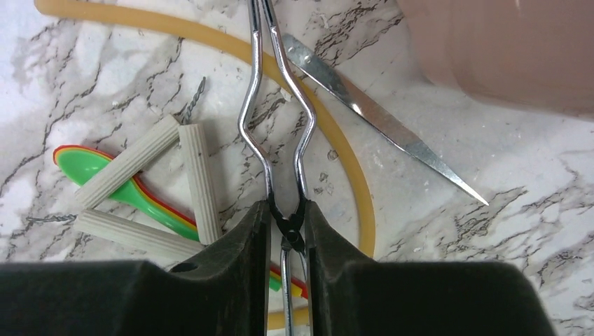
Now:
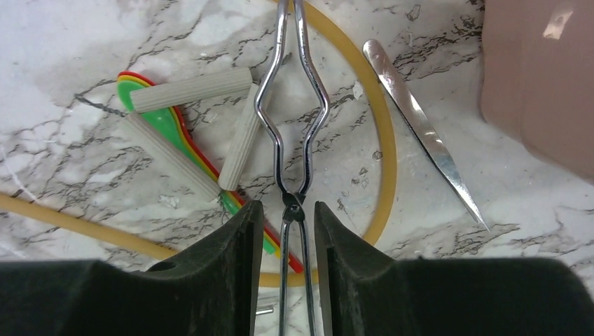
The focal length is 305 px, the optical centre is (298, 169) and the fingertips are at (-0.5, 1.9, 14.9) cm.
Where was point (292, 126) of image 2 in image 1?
[229, 150]
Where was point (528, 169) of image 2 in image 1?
[510, 121]
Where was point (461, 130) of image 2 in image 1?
[417, 100]
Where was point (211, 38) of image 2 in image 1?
[118, 84]
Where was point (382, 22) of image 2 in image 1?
[287, 13]
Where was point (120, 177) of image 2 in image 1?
[73, 254]
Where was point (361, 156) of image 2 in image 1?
[315, 161]
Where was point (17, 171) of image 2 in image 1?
out of view
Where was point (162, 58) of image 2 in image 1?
[76, 119]
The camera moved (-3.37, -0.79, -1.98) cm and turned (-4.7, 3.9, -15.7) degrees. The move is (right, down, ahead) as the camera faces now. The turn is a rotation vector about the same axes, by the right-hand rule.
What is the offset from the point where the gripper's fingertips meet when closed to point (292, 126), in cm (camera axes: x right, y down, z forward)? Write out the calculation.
Match in image 1: (229, 150)
Lens distortion: small
Corrected for the turn = (229, 150) rotated by (4.7, -3.9, 15.7) degrees = (218, 103)
Disparity in x = 218 - 292 = -74 px
Pixels from centre = 218 - 298 = -80 px
Depth = (focal length * move right - pixels from centre * move ahead) / disparity = (305 * (-3.37) - (-80) * (-1.98)) / (-74) = (-1027.85 - 158.4) / (-74) = -1186.25 / (-74) = 16.0 cm
Right of the camera = (x - centre x) * depth / focal length = (292 - 298) * 16.0 / 305 = -0.3 cm
Down from the camera = (y - centre y) * depth / focal length = (126 - 169) * 16.0 / 305 = -2.3 cm
Offset = (right, down, depth) - fingertips = (-0.3, -2.3, 16.0) - (-0.5, 1.9, 14.9) = (0.2, -4.2, 1.1) cm
Would closing now pinch that exact spot? no
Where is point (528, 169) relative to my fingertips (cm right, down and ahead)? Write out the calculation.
Match in image 1: (510, 121)
Lens distortion: small
Corrected for the turn = (510, 121) rotated by (4.7, -3.9, 15.7) degrees = (490, 153)
Disparity in x = 490 - 528 = -38 px
Pixels from centre = 490 - 298 = 192 px
Depth = (focal length * move right - pixels from centre * move ahead) / disparity = (305 * (-3.37) - 192 * (-1.98)) / (-38) = (-1027.85 - (-380.16)) / (-38) = -647.69 / (-38) = 17.0 cm
Right of the camera ~ 13.0 cm
Down from the camera ~ 0.0 cm
Offset = (right, down, depth) - fingertips = (13.0, 0.0, 17.0) - (-0.5, 1.9, 14.9) = (13.5, -1.9, 2.1) cm
Would closing now pinch that exact spot? no
